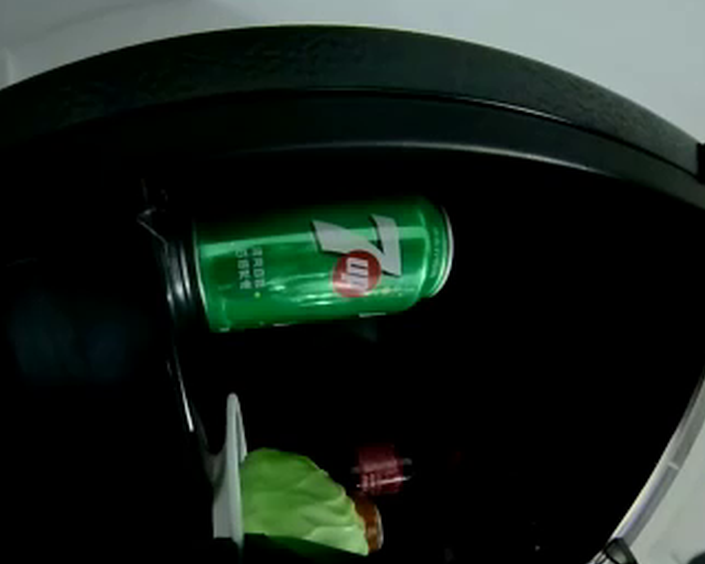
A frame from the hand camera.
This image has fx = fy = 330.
Tell me how far into the scene the green can at (318, 265) sits, measured from the camera. I need it in metres. Answer in JSON. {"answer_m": 0.141}
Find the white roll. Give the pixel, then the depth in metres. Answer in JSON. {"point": null, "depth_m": null}
how far away is point (217, 223) from the camera in this shot
I need it in metres. Answer in JSON. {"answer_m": 0.129}
